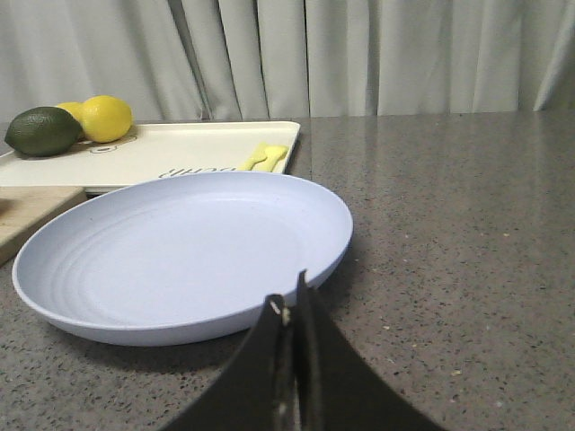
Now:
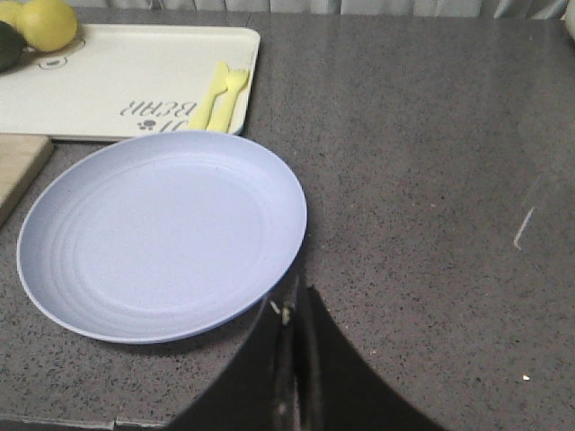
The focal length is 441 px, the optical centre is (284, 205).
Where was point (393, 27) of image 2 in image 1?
[431, 120]
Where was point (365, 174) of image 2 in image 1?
[418, 212]
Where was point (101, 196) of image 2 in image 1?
[125, 228]
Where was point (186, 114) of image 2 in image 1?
hidden
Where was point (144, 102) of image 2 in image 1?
[183, 169]
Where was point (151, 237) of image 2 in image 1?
[171, 263]
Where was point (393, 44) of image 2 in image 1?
[433, 129]
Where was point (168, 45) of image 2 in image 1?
[213, 136]
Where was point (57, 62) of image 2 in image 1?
[108, 149]
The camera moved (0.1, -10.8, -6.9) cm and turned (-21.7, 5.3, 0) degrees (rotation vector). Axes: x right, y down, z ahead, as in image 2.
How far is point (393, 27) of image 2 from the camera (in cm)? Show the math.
In image 1: (431, 120)
Lens distortion: small
Corrected for the turn = (431, 120) rotated by (21.7, -5.3, 0) degrees = (406, -71)
Parallax in y = -71 - 27 = -98 px
Pixels from centre = -71 - 205 = -276 px
Depth = (focal length * move down - pixels from centre * move ahead) / parallax = (441 * (-10.8) - (-276) * (-6.9)) / (-98) = (-4762.8 - 1904.4) / (-98) = -6667.2 / (-98) = 68.0 cm
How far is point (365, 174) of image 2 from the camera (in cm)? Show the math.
In image 1: (418, 212)
Lens distortion: small
Corrected for the turn = (418, 212) rotated by (21.7, -5.3, 0) degrees = (382, 39)
Parallax in y = 39 - 174 = -135 px
Pixels from centre = 39 - 205 = -166 px
Depth = (focal length * move down - pixels from centre * move ahead) / parallax = (441 * (-10.8) - (-166) * (-6.9)) / (-135) = (-4762.8 - 1145.4) / (-135) = -5908.2 / (-135) = 43.8 cm
